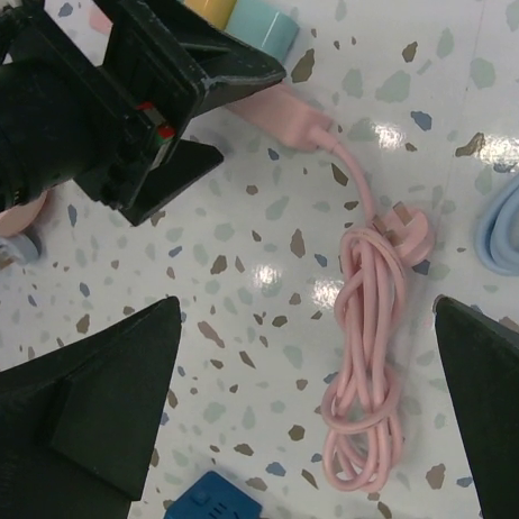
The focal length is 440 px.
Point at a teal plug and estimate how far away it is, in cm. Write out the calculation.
Pixel: (255, 24)
Endpoints: (234, 11), (292, 42)
Apparent span = sqrt((292 - 234)^2 + (42 - 11)^2) = 66 px
True span ≈ 4.3 cm
Distance from the camera = focal length * true span / apparent span = 440 * 4.3 / 66 = 28.7 cm
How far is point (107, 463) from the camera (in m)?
0.097
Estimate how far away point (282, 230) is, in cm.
33.0
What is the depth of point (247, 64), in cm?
23.1
